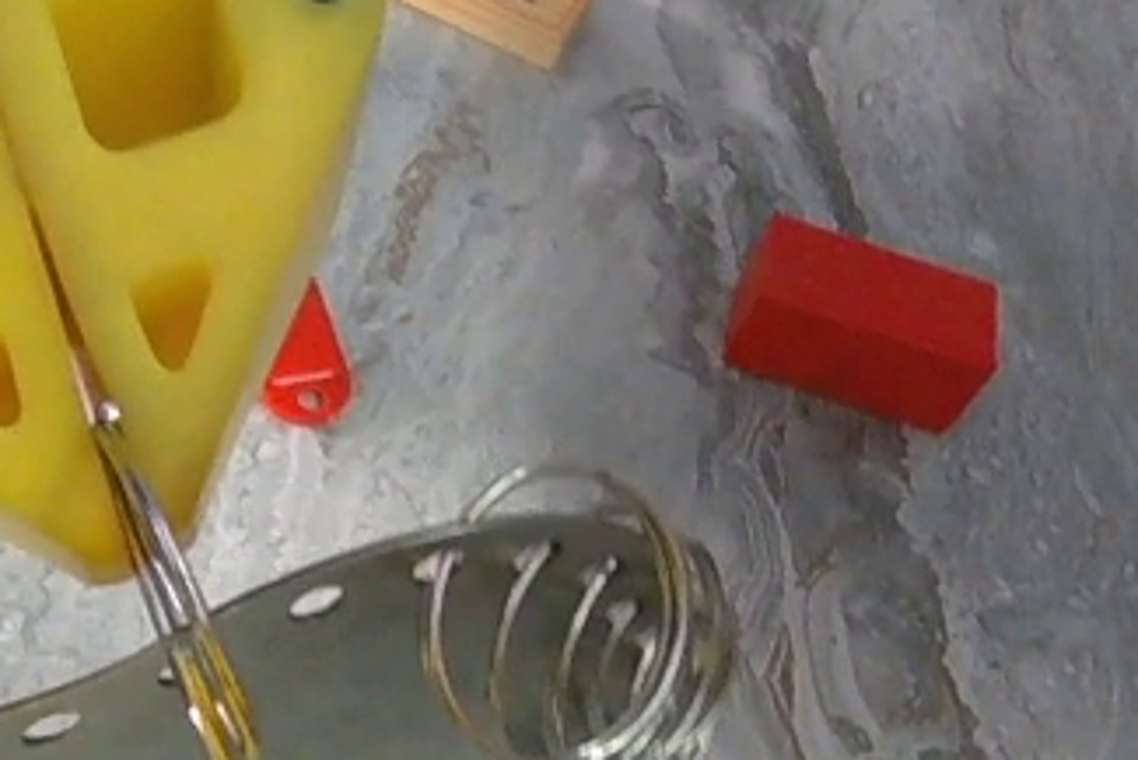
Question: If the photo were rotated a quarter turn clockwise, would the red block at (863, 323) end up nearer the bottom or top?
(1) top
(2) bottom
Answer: (2)

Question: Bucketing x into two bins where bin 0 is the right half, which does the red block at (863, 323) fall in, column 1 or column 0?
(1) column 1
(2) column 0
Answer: (2)

